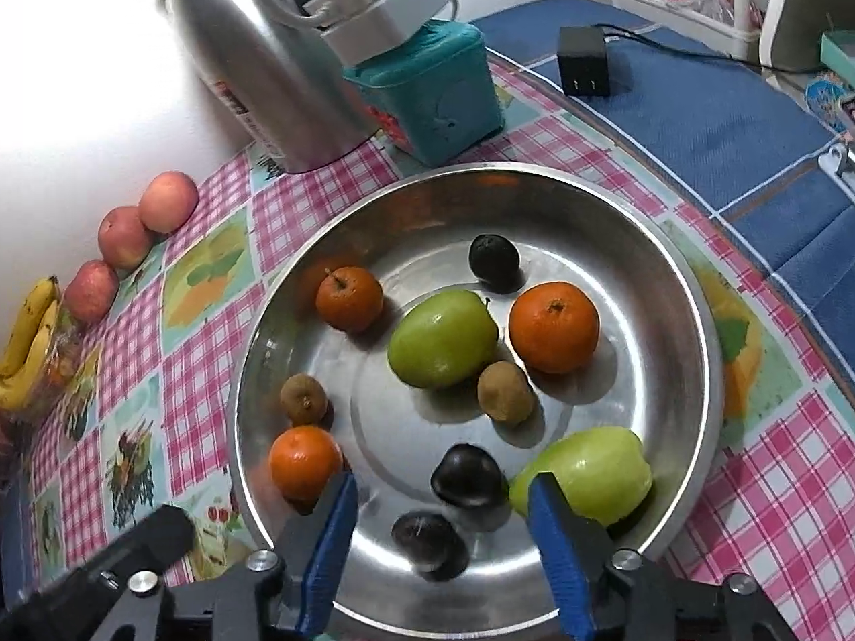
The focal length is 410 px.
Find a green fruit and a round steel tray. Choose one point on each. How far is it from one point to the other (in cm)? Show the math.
Green fruit: pixel (447, 338), depth ~ 17.3 cm
Round steel tray: pixel (651, 377), depth ~ 16.5 cm
Difference in the image plane ~ 9.2 cm
Depth difference = 17.3 - 16.5 = 0.8 cm
Straight-line distance = sqrt(difference in the image plane**2 + depth difference**2) = sqrt(9.2**2 + 0.8**2) = 9.2 cm
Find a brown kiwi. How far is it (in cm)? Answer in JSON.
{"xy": [301, 398], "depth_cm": 20.4}
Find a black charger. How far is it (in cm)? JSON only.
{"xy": [581, 47], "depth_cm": 22.0}
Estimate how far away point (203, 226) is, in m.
0.355
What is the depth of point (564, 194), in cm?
18.8
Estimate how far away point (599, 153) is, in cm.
22.6
